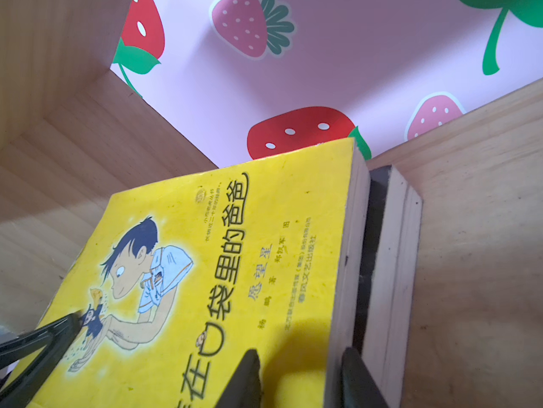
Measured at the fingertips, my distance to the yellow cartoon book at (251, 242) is 2 inches.
